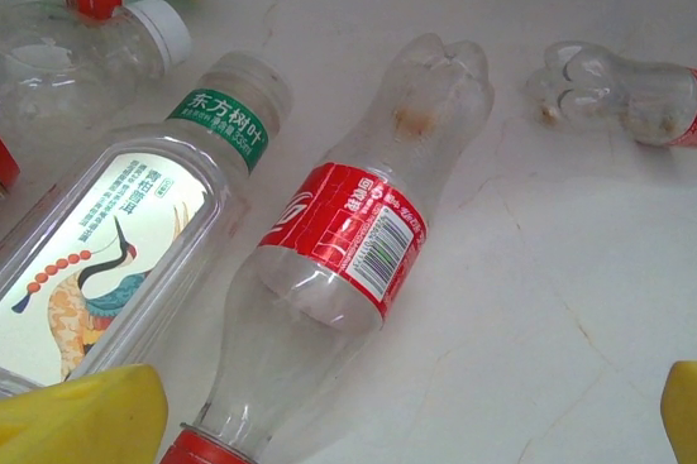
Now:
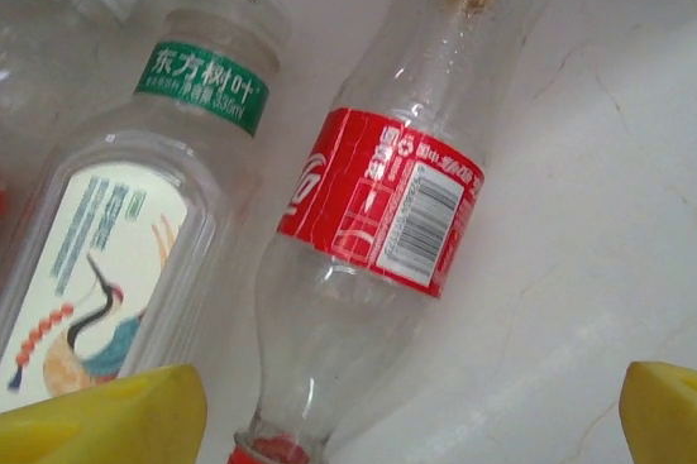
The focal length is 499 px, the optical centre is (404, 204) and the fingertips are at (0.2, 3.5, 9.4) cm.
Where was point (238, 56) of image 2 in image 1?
[256, 111]
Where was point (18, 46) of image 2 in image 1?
[86, 65]
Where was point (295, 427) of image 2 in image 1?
[239, 423]
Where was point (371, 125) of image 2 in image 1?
[352, 175]
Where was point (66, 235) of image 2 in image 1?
[101, 197]
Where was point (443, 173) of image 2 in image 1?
[401, 219]
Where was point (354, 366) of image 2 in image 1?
[301, 374]
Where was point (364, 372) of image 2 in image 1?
[309, 383]
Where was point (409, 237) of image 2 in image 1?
[371, 258]
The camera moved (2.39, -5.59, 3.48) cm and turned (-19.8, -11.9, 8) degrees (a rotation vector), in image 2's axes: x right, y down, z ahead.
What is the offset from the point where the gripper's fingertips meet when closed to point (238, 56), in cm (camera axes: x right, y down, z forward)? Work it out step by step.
In image 1: (256, 111)
Lens distortion: small
With the camera's turn undone = (256, 111) rotated by (19.8, 11.9, -8) degrees = (328, -62)
Shift in y = -62 - 56 = -118 px
Pixels from centre = -62 - 204 = -266 px
Depth = (focal length * move down - pixels from centre * move ahead) / shift = (499 * (-5.59) - (-266) * 3.48) / (-118) = (-2789.41 - (-925.68)) / (-118) = -1863.73 / (-118) = 15.8 cm
Right of the camera = (x - centre x) * depth / focal length = (238 - 404) * 15.8 / 499 = -5.3 cm
Down from the camera = (y - centre y) * depth / focal length = (56 - 204) * 15.8 / 499 = -4.7 cm
From the fingertips = (right, down, depth) - fingertips = (-5.3, -4.7, 15.8) - (0.2, 3.5, 9.4) = (-5.5, -8.2, 6.4) cm
Is that point where the fingertips would close? no
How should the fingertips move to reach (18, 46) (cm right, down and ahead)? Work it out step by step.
In image 1: (86, 65)
Lens distortion: small
With the camera's turn undone = (86, 65) rotated by (19.8, 11.9, -8) degrees = (154, -75)
Shift in x = 154 - 18 = 136 px
Pixels from centre = 154 - 404 = -250 px
Depth = (focal length * move right - pixels from centre * move ahead) / shift = (499 * 2.39 - (-250) * 3.48) / 136 = (1192.61 - (-870)) / 136 = 2062.61 / 136 = 15.2 cm
Right of the camera = (x - centre x) * depth / focal length = (18 - 404) * 15.2 / 499 = -11.8 cm
Down from the camera = (y - centre y) * depth / focal length = (46 - 204) * 15.2 / 499 = -4.8 cm
From the fingertips = (right, down, depth) - fingertips = (-11.8, -4.8, 15.2) - (0.2, 3.5, 9.4) = (-12.0, -8.3, 5.8) cm
Is that point where the fingertips would close? no
